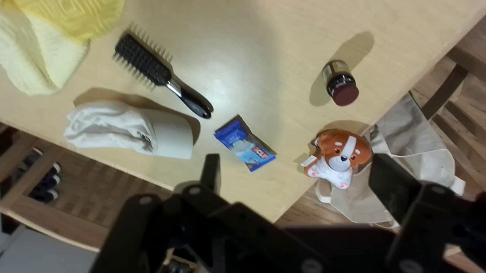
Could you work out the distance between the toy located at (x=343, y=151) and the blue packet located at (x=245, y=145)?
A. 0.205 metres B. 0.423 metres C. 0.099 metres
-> A. 0.205 metres
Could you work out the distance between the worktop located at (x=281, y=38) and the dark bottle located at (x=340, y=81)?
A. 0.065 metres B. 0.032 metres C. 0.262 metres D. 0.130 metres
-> D. 0.130 metres
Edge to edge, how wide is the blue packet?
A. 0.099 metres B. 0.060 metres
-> B. 0.060 metres
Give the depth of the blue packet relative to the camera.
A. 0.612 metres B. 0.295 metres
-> A. 0.612 metres
